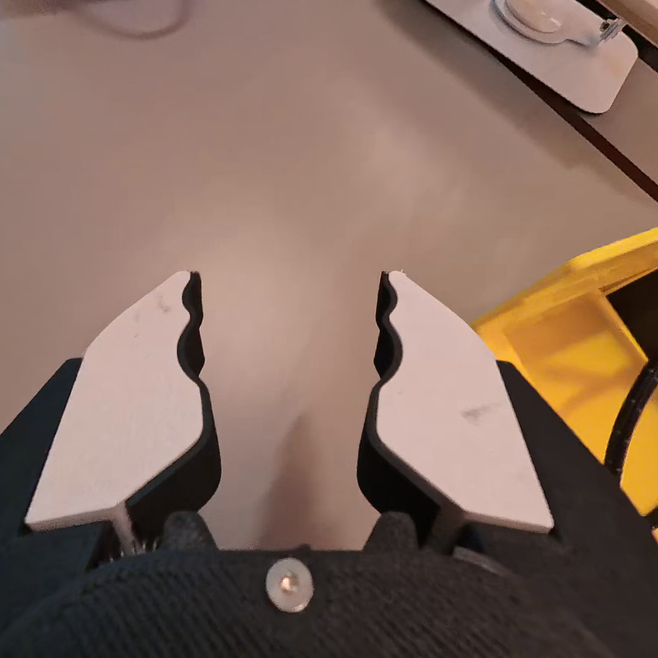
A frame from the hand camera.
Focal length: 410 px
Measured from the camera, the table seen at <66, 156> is 22.2 cm away.
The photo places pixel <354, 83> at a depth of 31.6 cm.
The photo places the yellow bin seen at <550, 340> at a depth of 28.0 cm.
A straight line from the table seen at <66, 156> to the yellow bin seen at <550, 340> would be 32.2 cm long.
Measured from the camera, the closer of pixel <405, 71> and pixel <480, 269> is pixel <480, 269>.
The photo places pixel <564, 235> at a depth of 32.5 cm.
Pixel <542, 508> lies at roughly 6.8 cm from the camera.
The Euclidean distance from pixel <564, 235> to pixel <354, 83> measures 20.0 cm.
